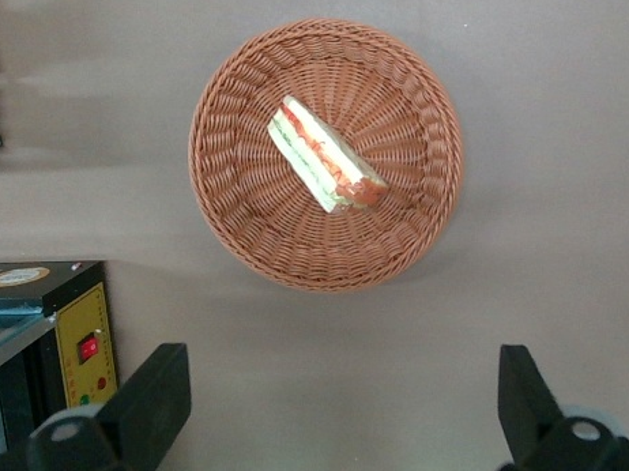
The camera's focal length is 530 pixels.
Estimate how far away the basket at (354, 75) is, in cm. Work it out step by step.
Physical size ≈ 29.0 cm
Edge pixels: (189, 155), (462, 155)
Apparent size = 462 - 189 = 273 px
Distance from the camera = focal length · physical size / apparent size = 530 · 29.0 / 273 = 56.3 cm
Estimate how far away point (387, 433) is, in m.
0.678
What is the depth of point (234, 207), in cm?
60.2
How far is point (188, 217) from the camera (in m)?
0.629
